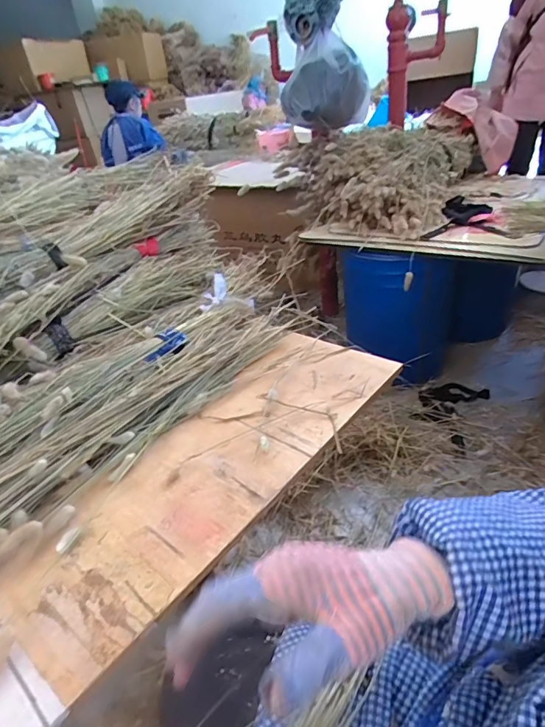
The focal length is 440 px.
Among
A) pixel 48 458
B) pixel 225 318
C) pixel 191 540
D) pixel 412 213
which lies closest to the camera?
pixel 191 540

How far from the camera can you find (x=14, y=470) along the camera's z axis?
0.48 meters

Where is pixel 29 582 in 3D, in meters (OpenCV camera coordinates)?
(-0.234, 0.211, 0.425)

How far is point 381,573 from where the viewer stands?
0.869ft

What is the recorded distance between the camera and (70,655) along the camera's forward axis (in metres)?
0.37

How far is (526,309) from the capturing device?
6.046 ft

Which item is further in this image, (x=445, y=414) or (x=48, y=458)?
(x=445, y=414)

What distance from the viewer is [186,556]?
1.416 feet

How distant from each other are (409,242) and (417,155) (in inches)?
20.82

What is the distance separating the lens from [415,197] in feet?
4.59

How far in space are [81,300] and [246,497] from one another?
454 mm

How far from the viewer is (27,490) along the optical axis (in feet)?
1.53

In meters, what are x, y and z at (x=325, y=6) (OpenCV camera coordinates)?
(0.177, -1.183, 1.465)

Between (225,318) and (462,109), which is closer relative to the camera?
(225,318)

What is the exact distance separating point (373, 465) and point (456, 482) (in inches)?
8.33

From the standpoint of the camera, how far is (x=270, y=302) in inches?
35.72

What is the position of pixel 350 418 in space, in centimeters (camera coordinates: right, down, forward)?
(10.3, 7.2, 58.1)

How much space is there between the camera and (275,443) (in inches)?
21.68

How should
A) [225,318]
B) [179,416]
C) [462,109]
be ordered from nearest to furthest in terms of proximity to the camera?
[179,416]
[225,318]
[462,109]

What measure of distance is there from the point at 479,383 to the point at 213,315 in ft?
3.64

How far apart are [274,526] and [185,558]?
713mm

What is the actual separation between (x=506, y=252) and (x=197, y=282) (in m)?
0.80

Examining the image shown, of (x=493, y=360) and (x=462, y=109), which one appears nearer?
(x=493, y=360)
